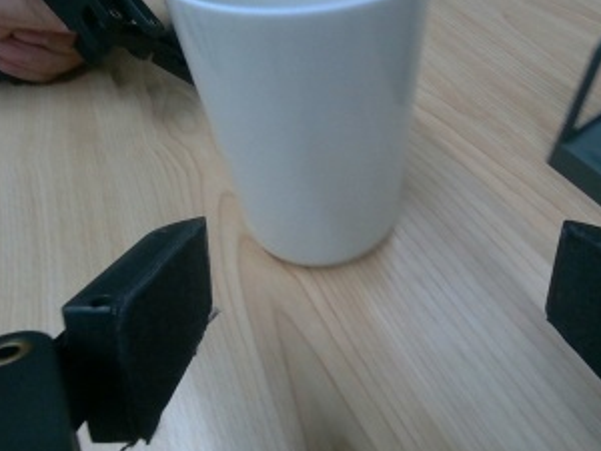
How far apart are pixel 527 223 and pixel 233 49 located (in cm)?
13.9

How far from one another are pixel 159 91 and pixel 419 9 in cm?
19.9

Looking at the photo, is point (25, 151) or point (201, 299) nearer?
point (201, 299)

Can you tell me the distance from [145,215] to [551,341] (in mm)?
172

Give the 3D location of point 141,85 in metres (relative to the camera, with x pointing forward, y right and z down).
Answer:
(0.273, -0.096, -0.086)

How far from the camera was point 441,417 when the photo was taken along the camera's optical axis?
0.132 meters

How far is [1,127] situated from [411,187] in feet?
0.756

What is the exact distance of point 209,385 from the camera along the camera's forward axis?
0.483ft

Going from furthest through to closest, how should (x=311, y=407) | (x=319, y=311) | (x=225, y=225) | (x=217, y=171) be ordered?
(x=217, y=171) > (x=225, y=225) > (x=319, y=311) > (x=311, y=407)

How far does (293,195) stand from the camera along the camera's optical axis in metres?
0.139

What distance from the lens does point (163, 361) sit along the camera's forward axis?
0.249 ft

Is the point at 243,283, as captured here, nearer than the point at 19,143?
Yes

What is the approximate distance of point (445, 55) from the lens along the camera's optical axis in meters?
0.264

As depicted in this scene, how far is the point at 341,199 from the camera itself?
0.464 ft

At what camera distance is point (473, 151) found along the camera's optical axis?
20.6cm

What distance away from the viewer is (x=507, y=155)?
0.662ft

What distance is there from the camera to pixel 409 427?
13.1 cm

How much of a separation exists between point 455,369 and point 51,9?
24.1 cm

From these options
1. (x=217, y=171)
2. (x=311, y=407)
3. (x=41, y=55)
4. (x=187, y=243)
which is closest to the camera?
(x=187, y=243)

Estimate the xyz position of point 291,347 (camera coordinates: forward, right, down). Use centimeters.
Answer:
(15.2, -0.3, 4.2)

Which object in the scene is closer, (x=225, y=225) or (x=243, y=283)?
(x=243, y=283)

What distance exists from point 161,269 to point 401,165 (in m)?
0.102

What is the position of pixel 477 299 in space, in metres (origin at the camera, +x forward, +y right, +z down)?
(0.156, 0.065, 0.027)
